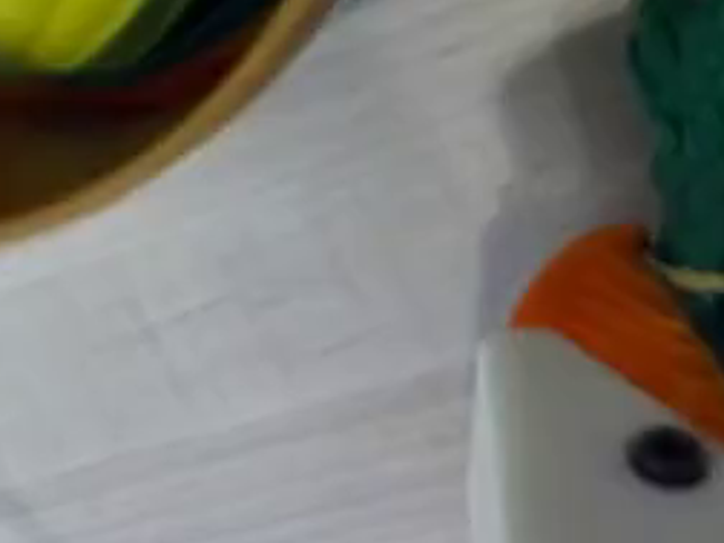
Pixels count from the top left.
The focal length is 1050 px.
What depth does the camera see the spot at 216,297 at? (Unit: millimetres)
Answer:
234 millimeters
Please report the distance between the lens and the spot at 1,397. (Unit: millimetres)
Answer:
253 millimeters
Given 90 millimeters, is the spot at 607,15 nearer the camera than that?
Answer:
no
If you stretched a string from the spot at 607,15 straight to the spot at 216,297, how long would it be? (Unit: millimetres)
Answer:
103 millimeters
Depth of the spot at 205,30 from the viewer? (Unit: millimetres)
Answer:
149 millimeters
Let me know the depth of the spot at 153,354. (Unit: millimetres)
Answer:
242 millimeters
